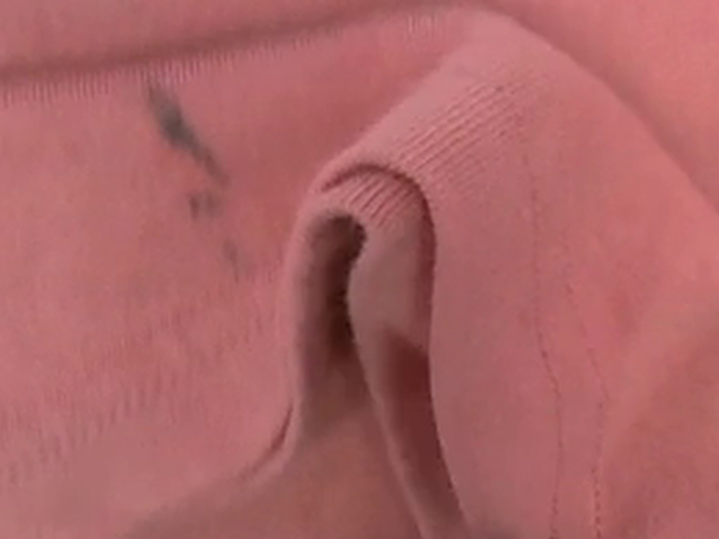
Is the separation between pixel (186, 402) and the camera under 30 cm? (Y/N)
Y
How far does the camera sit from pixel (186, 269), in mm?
147 mm
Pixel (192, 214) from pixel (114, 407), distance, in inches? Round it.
1 in
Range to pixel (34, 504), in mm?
154 mm
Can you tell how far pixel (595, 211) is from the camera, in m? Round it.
0.14 m
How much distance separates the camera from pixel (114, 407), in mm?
151 mm
